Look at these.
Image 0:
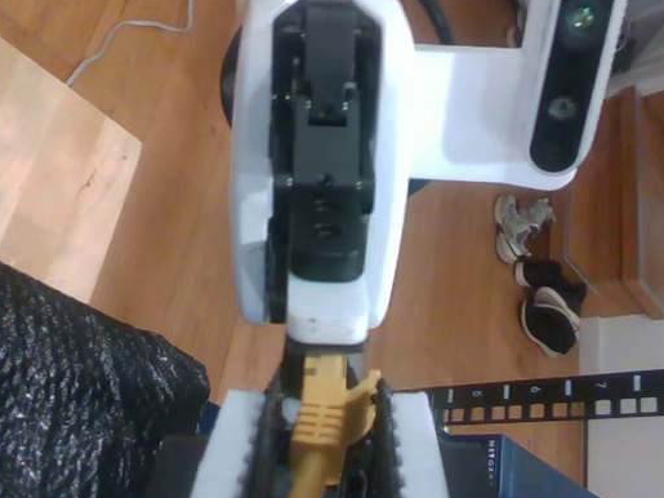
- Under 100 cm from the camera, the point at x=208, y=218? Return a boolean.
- false
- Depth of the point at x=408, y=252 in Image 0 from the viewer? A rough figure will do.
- about 260 cm
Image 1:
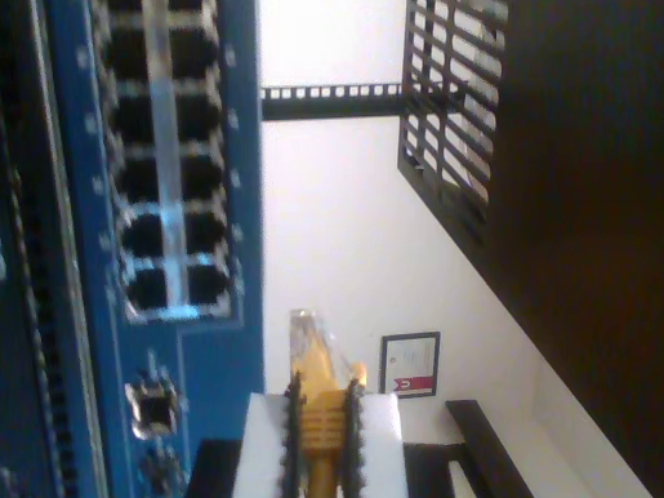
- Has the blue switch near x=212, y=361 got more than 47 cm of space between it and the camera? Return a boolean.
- false
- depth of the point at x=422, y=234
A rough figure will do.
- about 358 cm
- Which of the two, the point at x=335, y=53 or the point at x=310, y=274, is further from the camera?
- the point at x=310, y=274
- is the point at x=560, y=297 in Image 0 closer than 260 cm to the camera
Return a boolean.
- false
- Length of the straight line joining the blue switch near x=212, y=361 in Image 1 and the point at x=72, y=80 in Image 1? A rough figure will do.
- about 8 cm
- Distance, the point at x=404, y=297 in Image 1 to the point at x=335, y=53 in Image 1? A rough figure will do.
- about 155 cm
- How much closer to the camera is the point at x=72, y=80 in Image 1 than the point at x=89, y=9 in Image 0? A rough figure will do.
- 155 cm
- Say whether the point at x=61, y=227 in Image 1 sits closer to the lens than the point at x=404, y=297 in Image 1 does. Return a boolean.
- true
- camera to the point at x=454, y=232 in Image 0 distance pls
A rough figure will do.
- about 287 cm
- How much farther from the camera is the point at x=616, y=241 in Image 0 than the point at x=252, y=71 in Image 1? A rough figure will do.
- 329 cm
